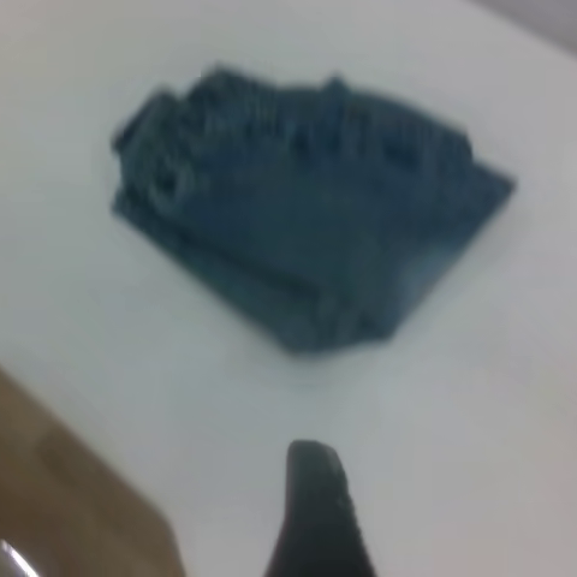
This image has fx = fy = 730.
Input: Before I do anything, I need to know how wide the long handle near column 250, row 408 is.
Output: I can't tell, because I don't see any long handle.
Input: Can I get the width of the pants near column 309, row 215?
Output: Approximately 26.4 centimetres.
